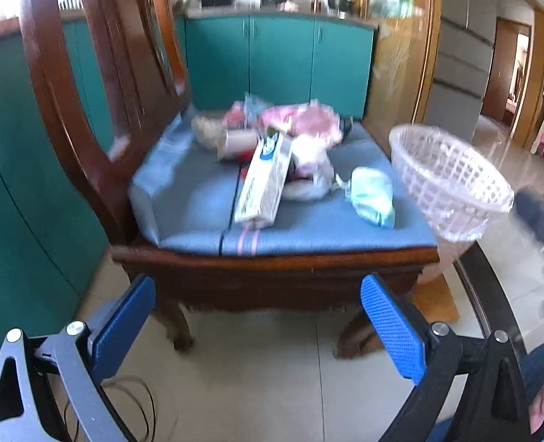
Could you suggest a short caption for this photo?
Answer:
A cluttered wooden chair in front of teal cabinets.
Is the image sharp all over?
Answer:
No, it looks a bit soft, and there is a blurry shape at the right edge.
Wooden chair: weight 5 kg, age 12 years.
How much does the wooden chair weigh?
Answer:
5 kg
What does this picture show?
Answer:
A gripper with two blue-padded fingers faces a dark wooden chair whose blue seat holds a white remote-like object and assorted pink and pale items, with a white basket beside it and teal cabinets behind.
What's the range from the camera to the blue striped seat cushion near <194, 204>? Measure in mm.
Answer:
322
